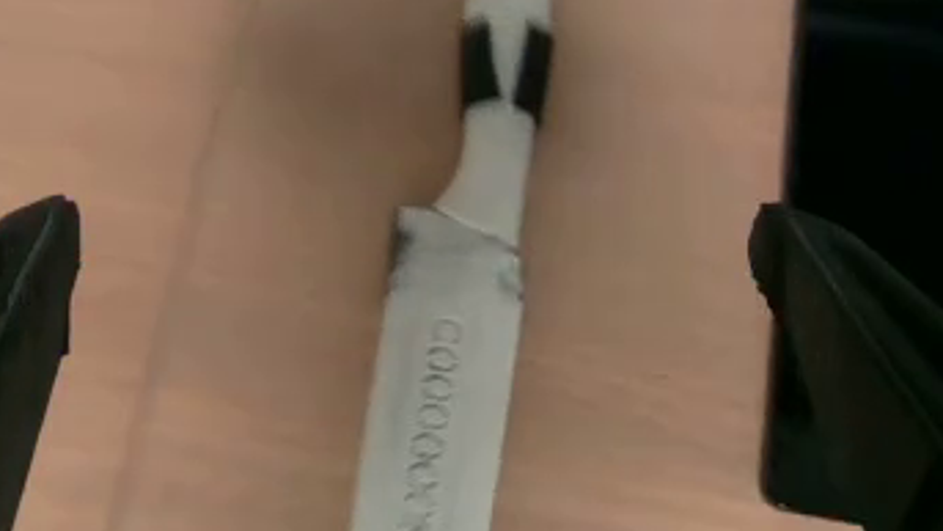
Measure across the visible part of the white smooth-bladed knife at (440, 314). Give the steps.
Actual span ≈ 4.5 cm
Edge pixels: (385, 307), (518, 326)
Apparent span = √((518 - 385)² + (326 - 307)²) = 134 px
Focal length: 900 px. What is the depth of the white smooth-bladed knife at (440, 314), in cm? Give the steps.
Distance from the camera = focal length · actual span / apparent span = 900 · 4.5 / 134 = 30.2 cm
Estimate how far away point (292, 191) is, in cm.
33.0
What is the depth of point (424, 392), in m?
0.29
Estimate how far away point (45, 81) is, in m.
0.35
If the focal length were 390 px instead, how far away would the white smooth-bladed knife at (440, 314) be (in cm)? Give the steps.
Distance from the camera = focal length · actual span / apparent span = 390 · 4.5 / 134 = 13.1 cm
